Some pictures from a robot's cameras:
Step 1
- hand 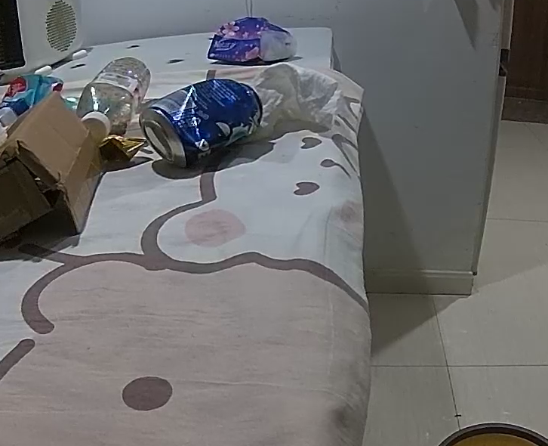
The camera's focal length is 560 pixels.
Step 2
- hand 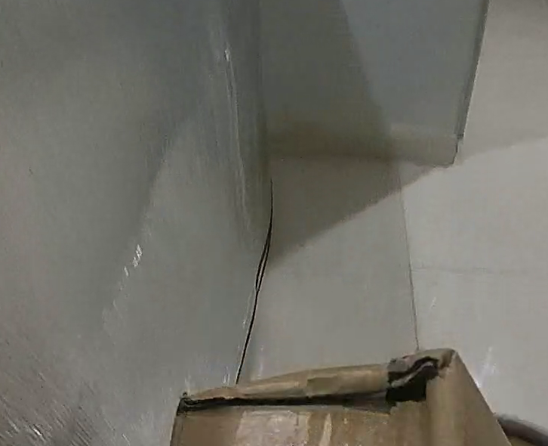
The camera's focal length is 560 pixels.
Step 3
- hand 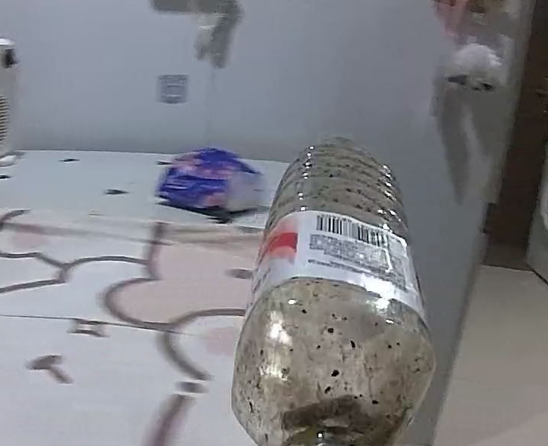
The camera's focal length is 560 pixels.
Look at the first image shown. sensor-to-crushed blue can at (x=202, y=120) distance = 0.49 m
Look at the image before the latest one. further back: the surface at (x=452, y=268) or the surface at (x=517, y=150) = the surface at (x=517, y=150)
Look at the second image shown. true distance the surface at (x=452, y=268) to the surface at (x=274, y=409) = 0.81 m
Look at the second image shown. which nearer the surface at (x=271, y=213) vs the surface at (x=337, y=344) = the surface at (x=337, y=344)
